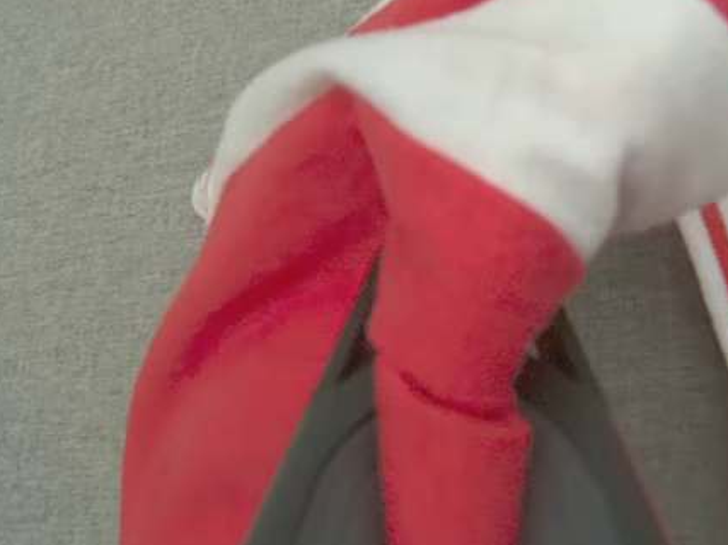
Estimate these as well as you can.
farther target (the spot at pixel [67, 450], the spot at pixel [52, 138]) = spot at pixel [52, 138]
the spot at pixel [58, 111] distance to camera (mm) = 273
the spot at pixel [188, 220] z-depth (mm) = 237
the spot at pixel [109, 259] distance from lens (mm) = 244
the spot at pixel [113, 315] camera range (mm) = 237
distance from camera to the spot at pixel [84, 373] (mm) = 235
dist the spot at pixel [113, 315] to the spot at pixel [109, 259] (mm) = 17
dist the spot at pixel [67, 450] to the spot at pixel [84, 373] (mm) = 20
